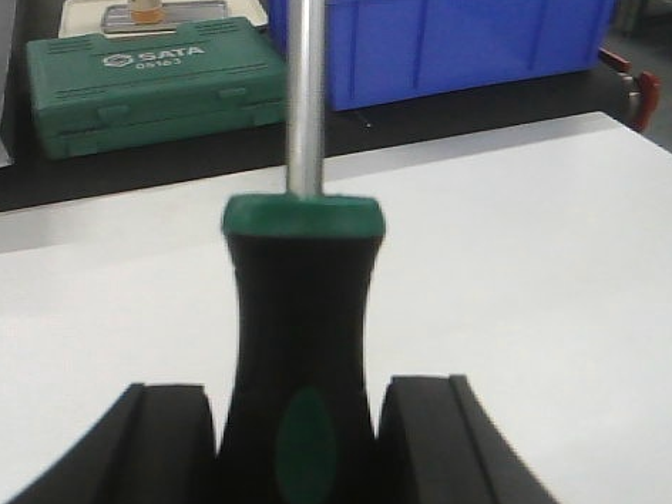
> Check whether the distance from the camera to point x=83, y=56 is below 54 centimeters.
nope
> Check whether the distance from the camera to point x=40, y=204 is below 50 centimeters.
nope
> Check whether the distance from the camera to point x=24, y=500 is below 20 centimeters.
yep
> Check whether the distance from the camera to point x=117, y=120 is below 200 centimeters.
yep
> Check whether the distance from the camera to point x=442, y=487 is below 10 centimeters.
yep
> Check whether the distance from the camera to point x=61, y=501 is below 4 centimeters.
nope
